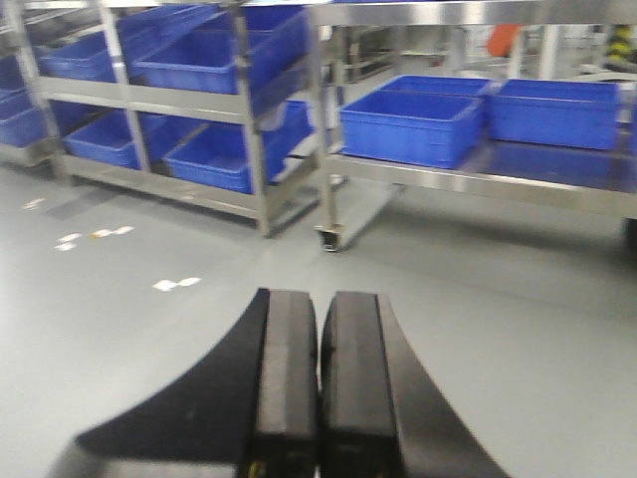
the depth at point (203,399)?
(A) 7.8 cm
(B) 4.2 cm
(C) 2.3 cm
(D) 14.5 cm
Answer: A
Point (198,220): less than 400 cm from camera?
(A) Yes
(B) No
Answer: A
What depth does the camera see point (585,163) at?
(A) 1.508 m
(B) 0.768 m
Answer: A
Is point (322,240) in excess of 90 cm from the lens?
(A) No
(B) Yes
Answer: B
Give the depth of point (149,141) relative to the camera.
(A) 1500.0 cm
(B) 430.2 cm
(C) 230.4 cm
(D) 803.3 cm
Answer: C
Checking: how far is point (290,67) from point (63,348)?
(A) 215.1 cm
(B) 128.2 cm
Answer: B
